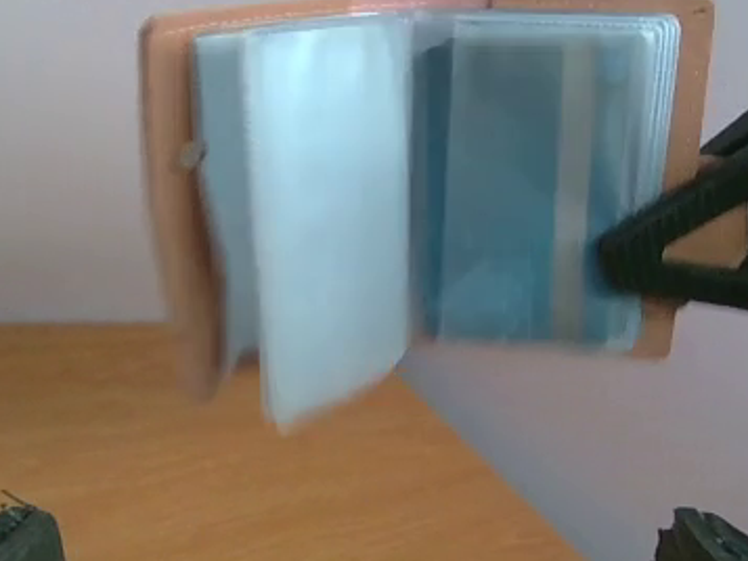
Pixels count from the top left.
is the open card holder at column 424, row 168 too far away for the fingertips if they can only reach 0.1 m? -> yes
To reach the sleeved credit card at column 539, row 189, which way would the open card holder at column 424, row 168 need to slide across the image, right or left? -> right
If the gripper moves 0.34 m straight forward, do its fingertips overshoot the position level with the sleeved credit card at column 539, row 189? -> yes
